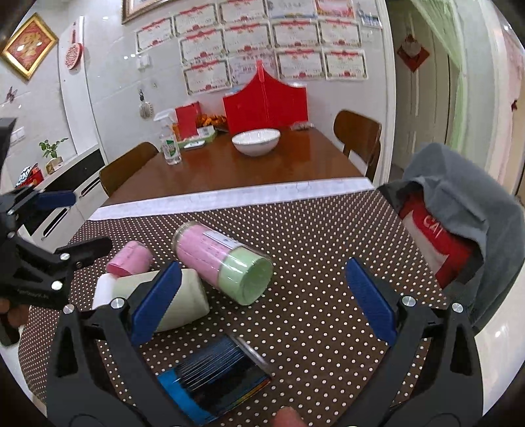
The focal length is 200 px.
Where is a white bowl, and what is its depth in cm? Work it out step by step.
Pixel: (252, 147)
Opposite edges: (235, 147), (279, 138)
Span in pixels = √((279 − 235)² + (147 − 138)²) = 45 px
Real span ≈ 14.7 cm
Depth = focal length × real span ÷ span in pixels = 200 × 14.7 ÷ 45 = 65.3 cm
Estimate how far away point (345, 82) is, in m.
0.988
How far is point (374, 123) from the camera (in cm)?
66.2
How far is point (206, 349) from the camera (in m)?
0.140
